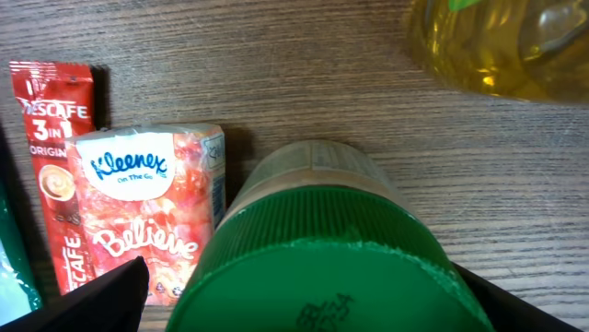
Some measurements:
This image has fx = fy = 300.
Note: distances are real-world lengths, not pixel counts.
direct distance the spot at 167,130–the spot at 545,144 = 0.154 m
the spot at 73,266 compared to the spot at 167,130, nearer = The spot at 167,130
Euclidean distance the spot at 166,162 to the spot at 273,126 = 0.046 m
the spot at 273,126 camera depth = 0.129 m
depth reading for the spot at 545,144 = 0.125 m
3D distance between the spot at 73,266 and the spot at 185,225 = 0.074 m
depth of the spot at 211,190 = 0.114 m
